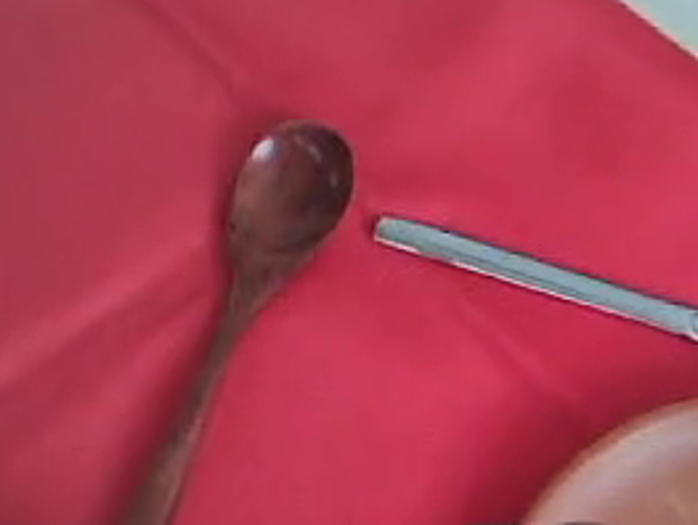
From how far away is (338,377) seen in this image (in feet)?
1.359

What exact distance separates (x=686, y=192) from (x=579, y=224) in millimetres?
37

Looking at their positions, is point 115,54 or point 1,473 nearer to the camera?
point 1,473

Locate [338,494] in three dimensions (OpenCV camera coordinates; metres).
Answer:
(-0.003, 0.069, 0.395)

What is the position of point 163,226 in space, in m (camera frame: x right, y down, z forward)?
(-0.061, -0.012, 0.452)

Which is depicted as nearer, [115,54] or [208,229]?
[208,229]

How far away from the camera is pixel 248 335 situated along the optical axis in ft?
1.397

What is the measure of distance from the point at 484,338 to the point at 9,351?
0.495ft

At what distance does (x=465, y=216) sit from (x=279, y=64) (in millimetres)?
93

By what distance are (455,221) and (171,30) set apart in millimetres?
135

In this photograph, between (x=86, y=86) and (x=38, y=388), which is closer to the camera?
(x=38, y=388)

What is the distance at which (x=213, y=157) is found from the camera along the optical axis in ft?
1.518

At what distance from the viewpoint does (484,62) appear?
0.464 meters

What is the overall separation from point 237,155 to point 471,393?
12.3 centimetres

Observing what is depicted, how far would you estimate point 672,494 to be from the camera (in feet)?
1.211

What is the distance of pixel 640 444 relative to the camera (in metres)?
0.374

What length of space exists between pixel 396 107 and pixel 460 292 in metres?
0.077

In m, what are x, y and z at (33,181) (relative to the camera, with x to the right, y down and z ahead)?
(-0.107, -0.028, 0.469)

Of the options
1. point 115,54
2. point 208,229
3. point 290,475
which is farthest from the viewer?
point 115,54

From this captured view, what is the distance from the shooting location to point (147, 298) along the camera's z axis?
0.438 m

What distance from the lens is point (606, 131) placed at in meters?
0.441

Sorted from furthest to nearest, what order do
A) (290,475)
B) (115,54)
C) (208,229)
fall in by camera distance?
(115,54) → (208,229) → (290,475)

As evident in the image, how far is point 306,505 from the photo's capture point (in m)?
0.395
